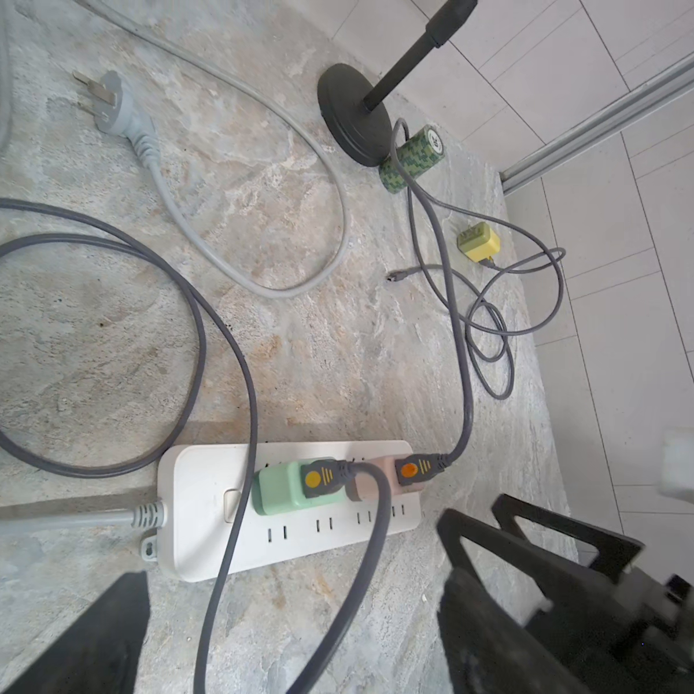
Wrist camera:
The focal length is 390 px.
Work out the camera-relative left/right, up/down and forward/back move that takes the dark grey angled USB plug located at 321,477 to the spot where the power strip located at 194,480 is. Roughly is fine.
Left by 7 centimeters; down by 0 centimeters; forward by 1 centimeter
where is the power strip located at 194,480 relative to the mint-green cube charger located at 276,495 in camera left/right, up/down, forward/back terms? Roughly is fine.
Left by 5 centimeters; up by 1 centimeter; forward by 0 centimeters
